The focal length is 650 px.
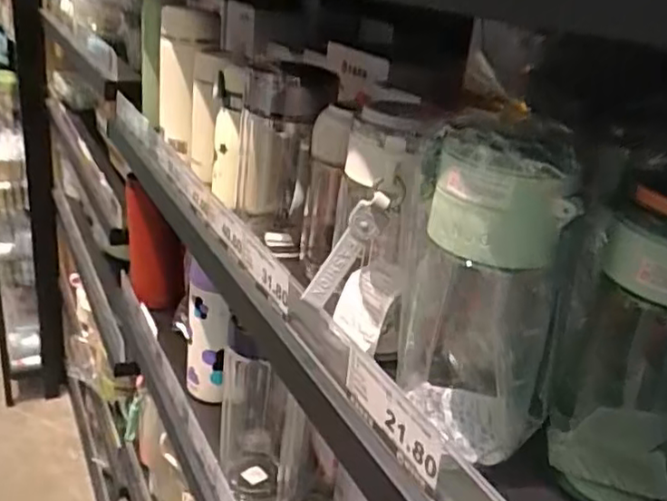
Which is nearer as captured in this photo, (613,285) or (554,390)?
(613,285)

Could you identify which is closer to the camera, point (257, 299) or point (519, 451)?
point (519, 451)

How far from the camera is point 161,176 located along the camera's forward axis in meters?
0.694

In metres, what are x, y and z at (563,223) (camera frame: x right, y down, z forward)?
(0.102, -0.012, 0.288)

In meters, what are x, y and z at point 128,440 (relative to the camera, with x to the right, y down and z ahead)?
(-0.334, 0.309, 1.054)

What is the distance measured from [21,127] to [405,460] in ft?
5.113

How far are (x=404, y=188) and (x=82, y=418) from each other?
148.5cm

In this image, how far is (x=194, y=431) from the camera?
0.722 m

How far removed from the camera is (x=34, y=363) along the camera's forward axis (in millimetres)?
1767

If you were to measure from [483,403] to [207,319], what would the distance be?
16.39 inches

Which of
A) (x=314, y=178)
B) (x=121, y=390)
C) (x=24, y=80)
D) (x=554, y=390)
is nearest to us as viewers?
(x=554, y=390)

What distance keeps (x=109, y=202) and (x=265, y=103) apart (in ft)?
1.832

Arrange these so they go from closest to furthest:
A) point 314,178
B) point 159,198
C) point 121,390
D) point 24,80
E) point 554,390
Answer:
point 554,390 < point 314,178 < point 159,198 < point 121,390 < point 24,80

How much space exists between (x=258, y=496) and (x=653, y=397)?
17.67 inches

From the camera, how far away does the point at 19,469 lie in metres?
1.629

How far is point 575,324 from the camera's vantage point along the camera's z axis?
12.34 inches

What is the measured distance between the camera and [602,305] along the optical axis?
30.4 cm

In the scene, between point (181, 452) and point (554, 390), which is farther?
point (181, 452)

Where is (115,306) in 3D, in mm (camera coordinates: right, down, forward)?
(-355, 91, 1054)

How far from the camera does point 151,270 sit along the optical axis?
1031mm

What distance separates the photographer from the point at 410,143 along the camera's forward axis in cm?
35.4

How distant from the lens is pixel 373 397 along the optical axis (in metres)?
0.362

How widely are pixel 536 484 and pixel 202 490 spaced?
42.3cm
